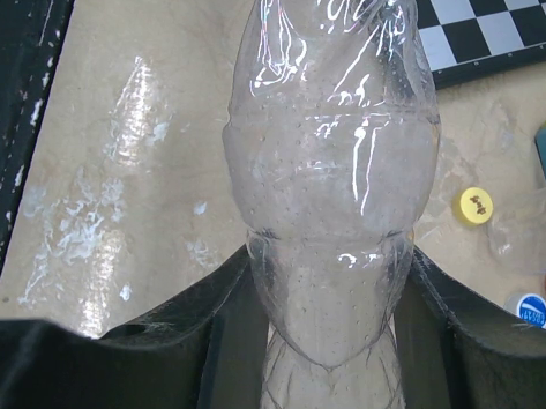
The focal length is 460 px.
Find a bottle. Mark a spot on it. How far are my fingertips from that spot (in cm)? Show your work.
Where the fingertips would meet: at (332, 246), depth ~ 14.9 cm
Bottle: at (331, 132), depth ~ 9.1 cm
Ahead = object depth - fingertip depth = 9.1 - 14.9 = -5.8 cm
Right of the fingertips ~ 0.0 cm
Down from the fingertips ~ -3.0 cm
Straight-line distance = sqrt(ahead**2 + right**2 + down**2) = sqrt((-5.8)**2 + 0.0**2 + (-3.0)**2) = 6.5 cm
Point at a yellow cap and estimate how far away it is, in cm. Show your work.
Location: (472, 207)
Edges: (453, 206), (492, 206)
Size in pixels = 492 - 453 = 39 px
True size ~ 3.1 cm
Distance = focal length * true size / size in pixels = 460 * 3.1 / 39 = 36.6 cm
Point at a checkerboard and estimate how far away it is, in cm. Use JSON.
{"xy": [501, 8], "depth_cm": 38.7}
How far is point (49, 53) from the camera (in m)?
0.301
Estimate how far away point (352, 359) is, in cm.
9.8
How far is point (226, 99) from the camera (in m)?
0.328
